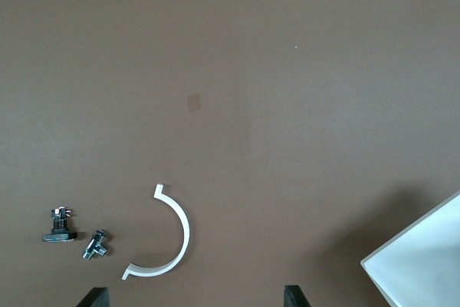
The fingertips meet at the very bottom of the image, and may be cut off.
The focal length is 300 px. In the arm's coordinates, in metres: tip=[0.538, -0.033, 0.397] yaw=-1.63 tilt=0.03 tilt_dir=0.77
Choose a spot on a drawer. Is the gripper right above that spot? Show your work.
Drawer: pixel (425, 262)
Going straight down, the gripper lands at: (217, 199)
Gap right in the image ≈ 0.304 m
Gap up in the image ≈ -0.078 m
Image right, in the arm's axes = (cos(yaw), sin(yaw)) = (cos(-1.63), sin(-1.63)) = (-0.059, -0.998)
Image up, in the arm's axes = (-sin(yaw), cos(yaw)) = (0.998, -0.059)
Move = gap right * image right + gap up * image up = 0.304 * (-0.059, -0.998) + (-0.078) * (0.998, -0.059) = (-0.096, -0.299) m
New position = tip + move = (0.538, -0.033) + (-0.096, -0.299) = (0.442, -0.332) m
Length of the move = sqrt((-0.096)^2 + (-0.299)^2) = 0.314 m
Lined up (within 0.02 m)? 0.314 >= 0.02, so no
